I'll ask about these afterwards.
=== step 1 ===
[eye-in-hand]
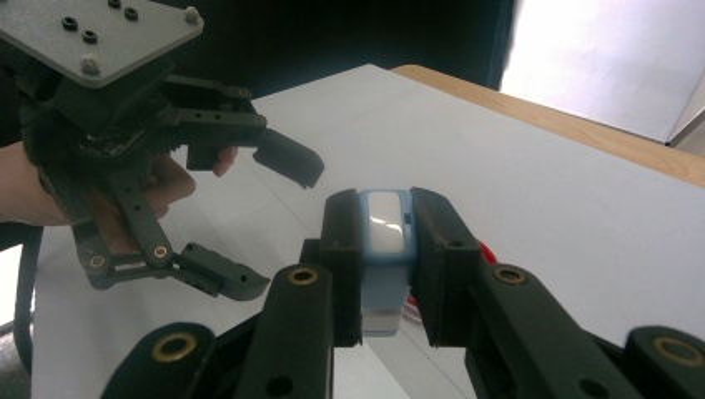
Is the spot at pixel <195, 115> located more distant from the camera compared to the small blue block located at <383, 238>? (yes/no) Yes
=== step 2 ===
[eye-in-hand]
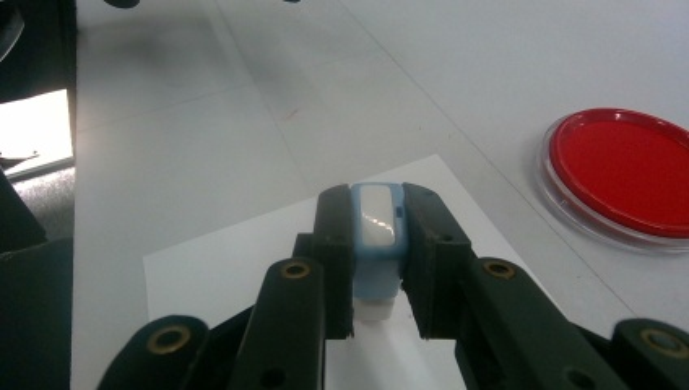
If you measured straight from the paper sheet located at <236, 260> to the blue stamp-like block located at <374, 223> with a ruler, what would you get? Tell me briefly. Straight line: 3.4 inches.
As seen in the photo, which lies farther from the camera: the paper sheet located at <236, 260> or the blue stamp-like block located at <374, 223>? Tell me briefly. That's the paper sheet.
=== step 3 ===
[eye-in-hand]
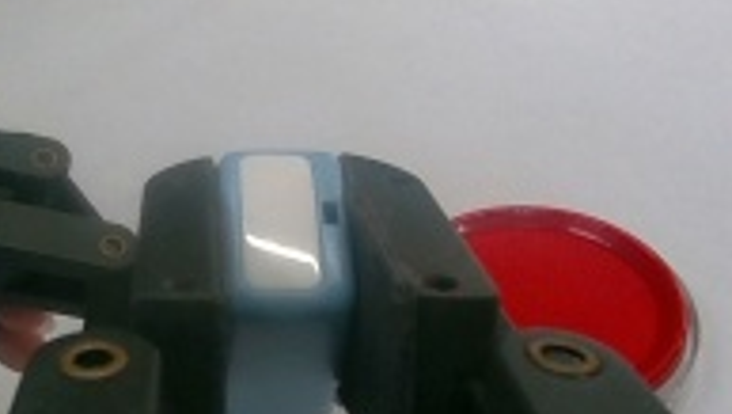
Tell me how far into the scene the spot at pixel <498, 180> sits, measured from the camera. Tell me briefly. 11.9 inches, roughly.
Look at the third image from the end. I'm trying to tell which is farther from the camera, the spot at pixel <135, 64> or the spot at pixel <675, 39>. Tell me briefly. I'd go with the spot at pixel <675, 39>.
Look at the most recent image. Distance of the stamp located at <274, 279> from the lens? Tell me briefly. Roughly 3.4 inches from the viewpoint.
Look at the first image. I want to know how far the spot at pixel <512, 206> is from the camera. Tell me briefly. Depth: 12.4 inches.
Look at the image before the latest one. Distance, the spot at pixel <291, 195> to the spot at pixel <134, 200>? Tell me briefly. The distance is about 3.1 inches.
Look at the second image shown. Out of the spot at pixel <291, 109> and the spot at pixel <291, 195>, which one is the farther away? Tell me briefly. The more distant is the spot at pixel <291, 109>.
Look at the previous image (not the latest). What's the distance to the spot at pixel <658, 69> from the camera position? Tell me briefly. I'd estimate 9.0 inches.
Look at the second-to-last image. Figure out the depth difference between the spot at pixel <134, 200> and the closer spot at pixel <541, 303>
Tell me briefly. Something like 4.4 inches.
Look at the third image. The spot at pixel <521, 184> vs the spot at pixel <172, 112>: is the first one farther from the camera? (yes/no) No
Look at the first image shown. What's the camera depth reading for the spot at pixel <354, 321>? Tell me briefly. I'd say 3.1 inches.
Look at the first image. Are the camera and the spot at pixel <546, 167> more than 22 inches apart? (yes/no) No
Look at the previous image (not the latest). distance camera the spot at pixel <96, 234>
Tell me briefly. 6.4 inches or so.
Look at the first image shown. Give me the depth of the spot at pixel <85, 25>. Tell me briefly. Its depth is about 5.0 inches.
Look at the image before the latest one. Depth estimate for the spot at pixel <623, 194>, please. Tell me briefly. Somewhere near 6.1 inches.
